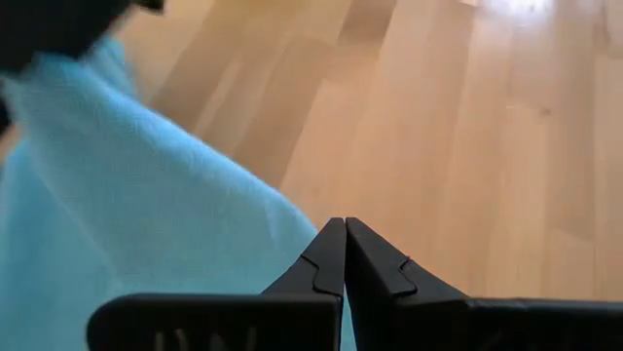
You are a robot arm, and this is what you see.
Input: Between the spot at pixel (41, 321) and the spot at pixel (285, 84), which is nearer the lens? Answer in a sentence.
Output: The spot at pixel (41, 321) is the nearer one.
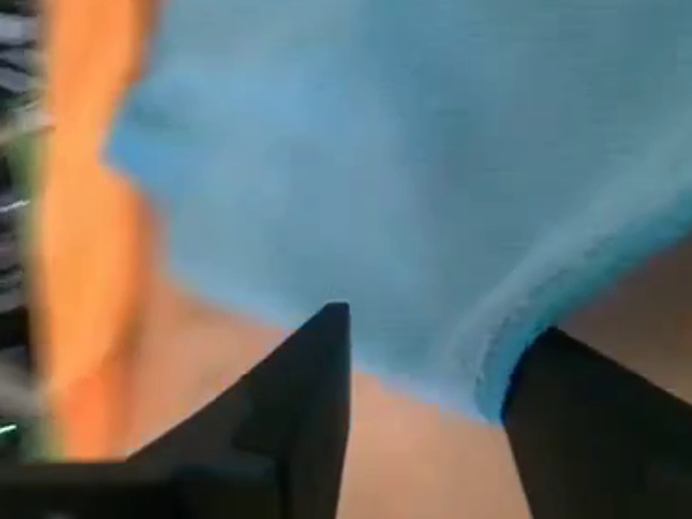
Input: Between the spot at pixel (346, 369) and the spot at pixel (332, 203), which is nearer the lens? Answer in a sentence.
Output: The spot at pixel (346, 369) is the nearer one.
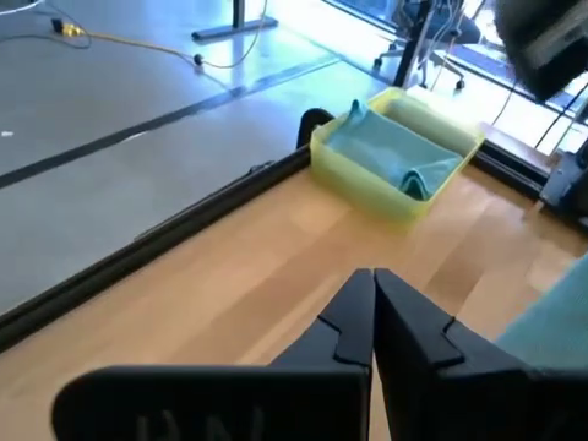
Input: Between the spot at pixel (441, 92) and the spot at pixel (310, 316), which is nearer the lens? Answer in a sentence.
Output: The spot at pixel (310, 316) is the nearer one.
